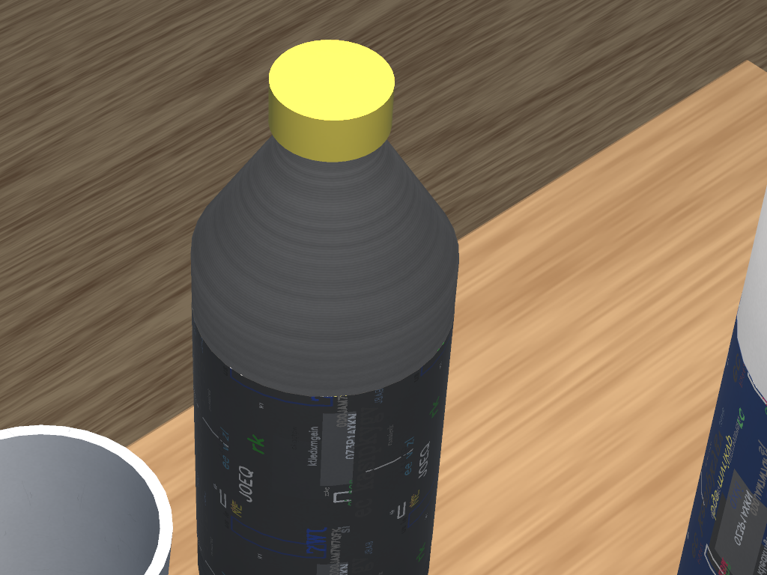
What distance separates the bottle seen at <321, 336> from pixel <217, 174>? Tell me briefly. Around 52.3 inches.
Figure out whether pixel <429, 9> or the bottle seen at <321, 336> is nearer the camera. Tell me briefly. The bottle seen at <321, 336>, it seems.
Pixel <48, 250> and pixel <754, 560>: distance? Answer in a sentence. My estimate is 51.6 inches.
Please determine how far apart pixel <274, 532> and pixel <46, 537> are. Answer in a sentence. My estimate is 2.6 inches.
